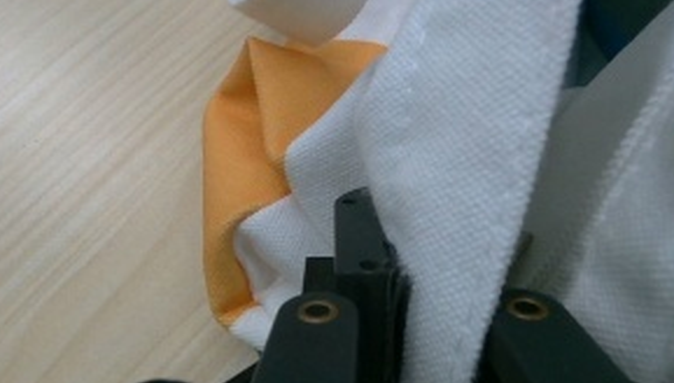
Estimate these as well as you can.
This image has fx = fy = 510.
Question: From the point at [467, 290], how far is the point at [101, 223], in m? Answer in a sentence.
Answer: The real-world distance between the point at [467, 290] and the point at [101, 223] is approximately 0.138 m.

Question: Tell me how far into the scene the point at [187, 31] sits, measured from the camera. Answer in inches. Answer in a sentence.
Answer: The distance between the lens and the point at [187, 31] is 8.4 in.

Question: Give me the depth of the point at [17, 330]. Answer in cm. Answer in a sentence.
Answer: From where the picture was taken, the point at [17, 330] is about 15.7 cm away.

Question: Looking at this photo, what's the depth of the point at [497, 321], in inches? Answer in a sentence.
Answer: From the viewpoint of this photo, the point at [497, 321] is 2.7 in away.

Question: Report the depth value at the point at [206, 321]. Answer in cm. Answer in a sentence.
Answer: The point at [206, 321] sits 14.4 cm from the camera.

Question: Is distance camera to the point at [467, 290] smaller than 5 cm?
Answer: No.

